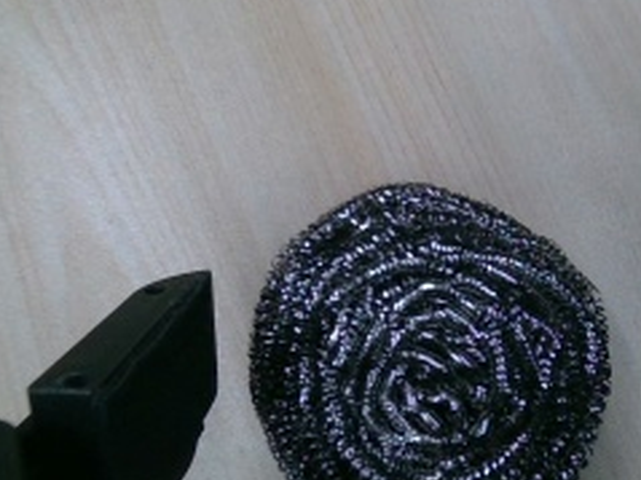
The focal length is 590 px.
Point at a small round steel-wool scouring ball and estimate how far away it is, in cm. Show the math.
Pixel: (427, 355)
Opposite edges: (264, 293), (588, 455)
Span in pixels = sqrt((588 - 264)**2 + (455 - 293)**2) = 362 px
Physical span ~ 5.7 cm
Distance = focal length * physical span / span in pixels = 590 * 5.7 / 362 = 9.3 cm
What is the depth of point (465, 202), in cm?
9.5
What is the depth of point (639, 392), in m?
0.123
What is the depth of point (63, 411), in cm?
6.2
